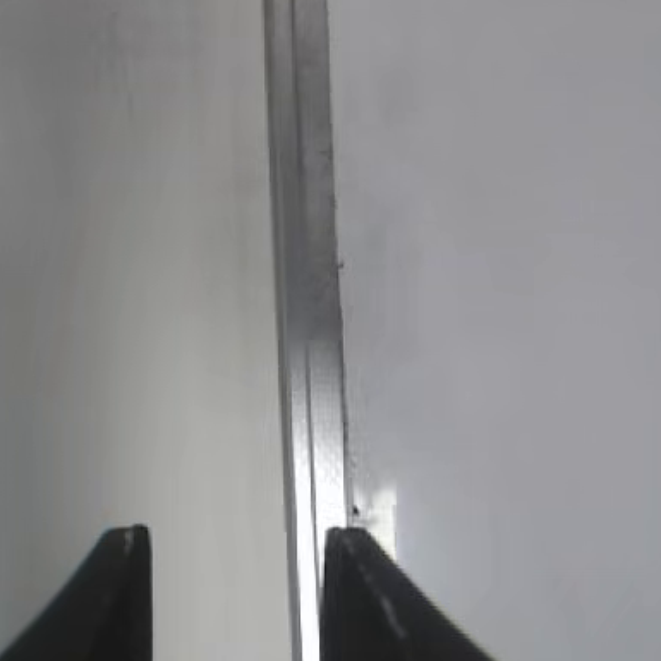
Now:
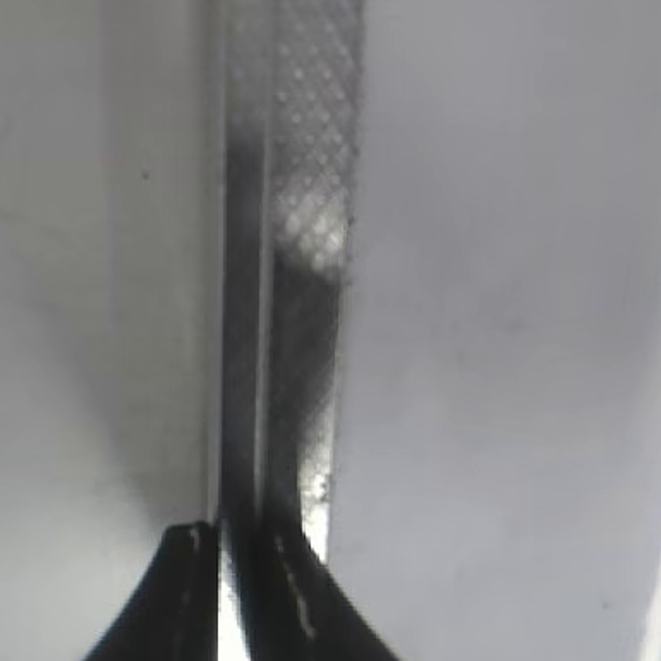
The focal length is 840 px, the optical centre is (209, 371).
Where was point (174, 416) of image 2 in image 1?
[304, 147]
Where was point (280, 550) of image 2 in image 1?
on the gripper
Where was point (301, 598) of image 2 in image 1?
on the gripper
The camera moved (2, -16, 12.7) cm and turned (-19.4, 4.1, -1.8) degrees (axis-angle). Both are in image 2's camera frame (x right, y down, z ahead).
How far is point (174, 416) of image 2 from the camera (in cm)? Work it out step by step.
In image 1: (304, 147)
Lens distortion: small
Corrected for the turn = (304, 147) rotated by (19.4, -4.1, 1.8) degrees = (267, -197)
Shift in y = -197 - 416 = -613 px
Pixels from centre = -197 - 371 = -568 px
Depth = (focal length * move down - pixels from centre * move ahead) / shift = (840 * (-16) - (-568) * 12.7) / (-613) = (-13440 - (-7213.6)) / (-613) = -6226.4 / (-613) = 10.2 cm
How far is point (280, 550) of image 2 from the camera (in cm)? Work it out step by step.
In image 1: it moves with the camera, so can't triangulate
Depth ≈ 10.6 cm
